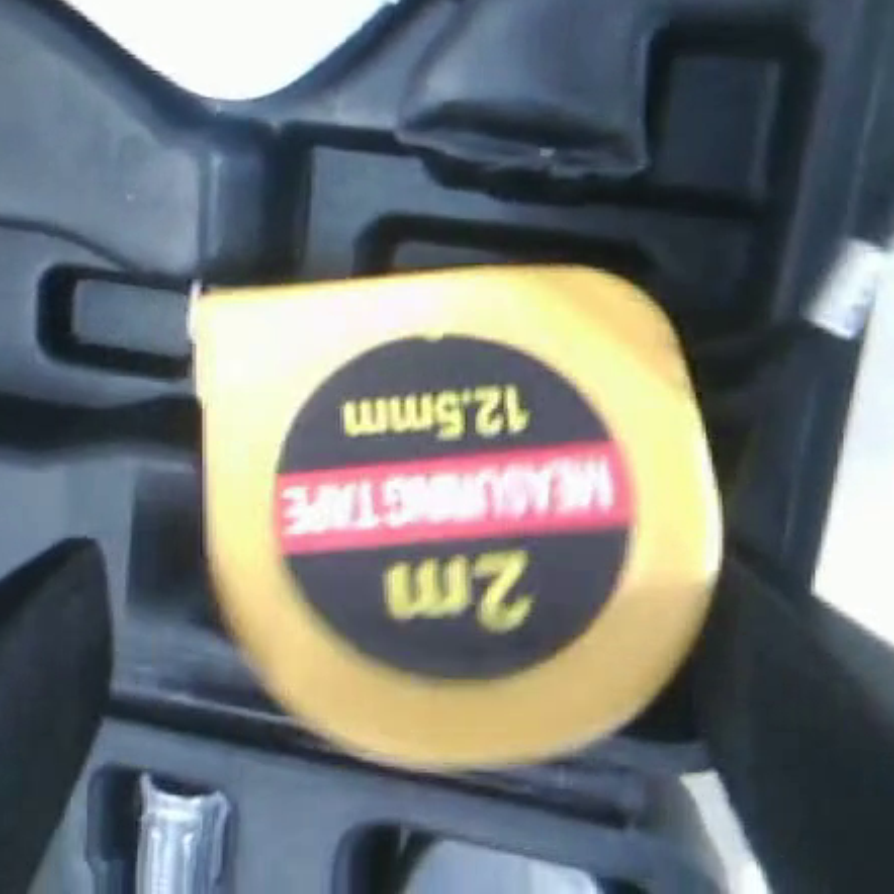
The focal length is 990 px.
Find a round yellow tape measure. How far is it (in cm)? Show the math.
Location: (462, 490)
Edge pixels: (440, 274), (484, 765)
Apparent size = √((484 − 440)² + (765 − 274)²) = 493 px
Physical size ≈ 5.1 cm
Depth = focal length × physical size ÷ apparent size = 990 × 5.1 ÷ 493 = 10.2 cm
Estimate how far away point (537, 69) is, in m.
0.125
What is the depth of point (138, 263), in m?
0.141
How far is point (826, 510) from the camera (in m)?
0.121
